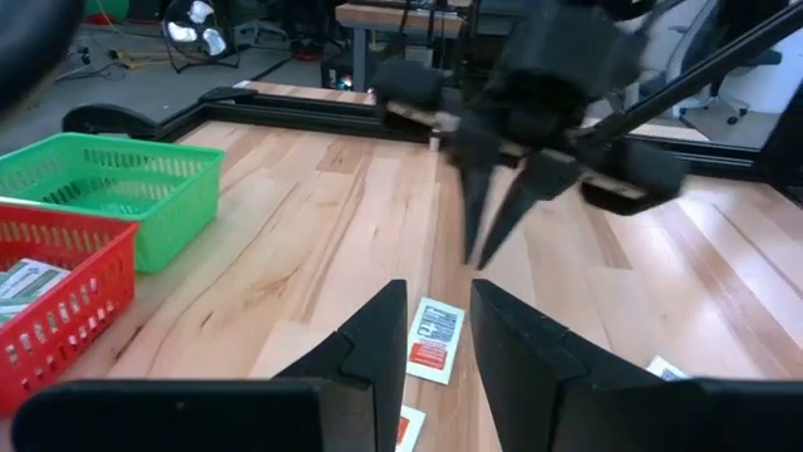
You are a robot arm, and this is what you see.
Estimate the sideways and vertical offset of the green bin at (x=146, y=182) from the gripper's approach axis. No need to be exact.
Left: 24 cm / down: 3 cm

